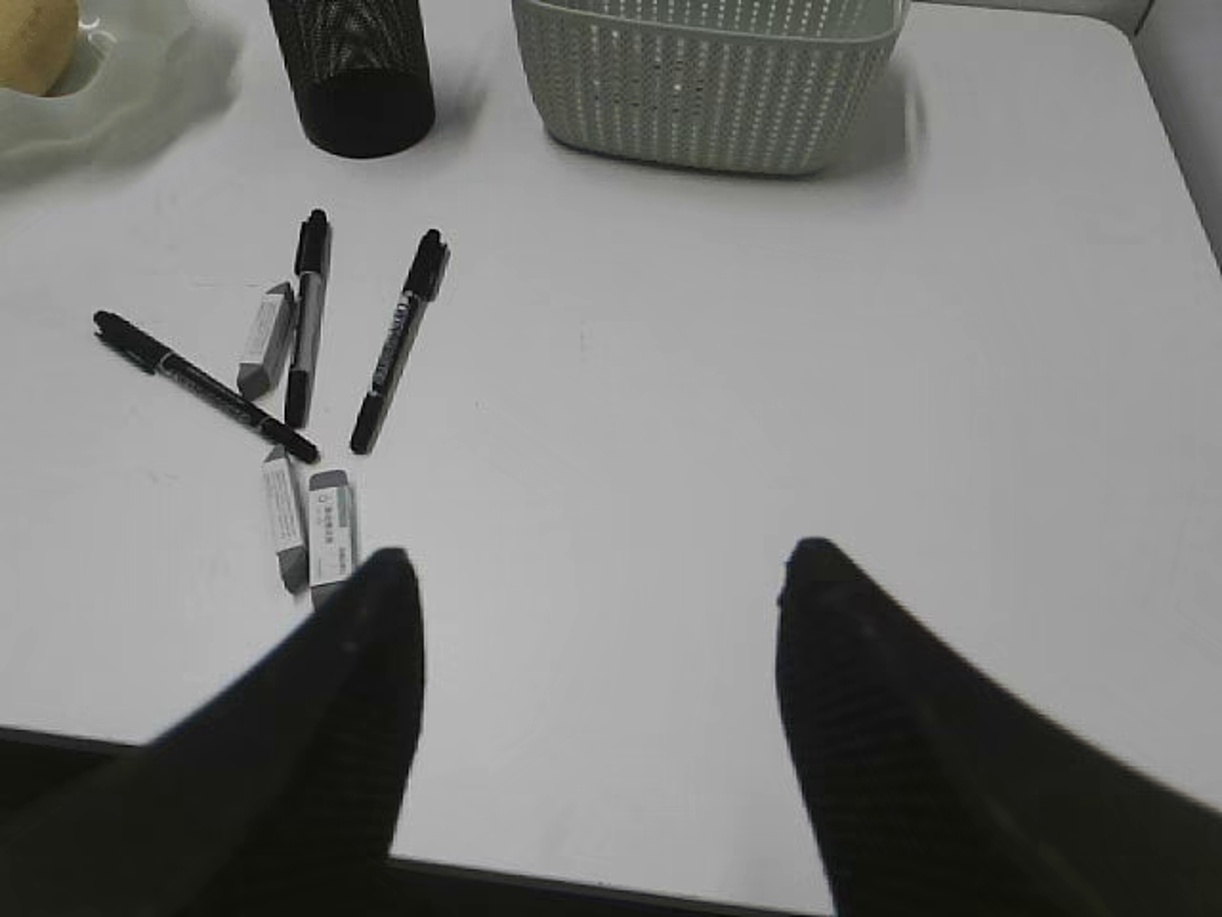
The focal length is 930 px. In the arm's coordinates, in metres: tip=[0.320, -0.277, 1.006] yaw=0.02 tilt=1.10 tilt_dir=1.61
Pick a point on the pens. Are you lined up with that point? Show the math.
Pens: at (392, 344)
Going straight down, the gripper lands: below the picture
Gap right in the picture: about -0.095 m
Gap up in the picture: about 0.234 m
Picture right, in the arm's axes = (cos(yaw), sin(yaw)) = (cos(0.02), sin(0.02)) = (1.000, 0.020)
Picture up, in the arm's axes = (-sin(yaw), cos(yaw)) = (-0.020, 1.000)
Move = gap right * picture right + gap up * picture up = -0.095 * (1.000, 0.020) + 0.234 * (-0.020, 1.000) = (-0.100, 0.232) m
Goal = tip + move = (0.320, -0.277) + (-0.100, 0.232) = (0.220, -0.045) m
Distance to move = sqrt((-0.100)^2 + 0.232^2) = 0.253 m
Lined up (within 0.02 m)? 0.253 >= 0.02, so no
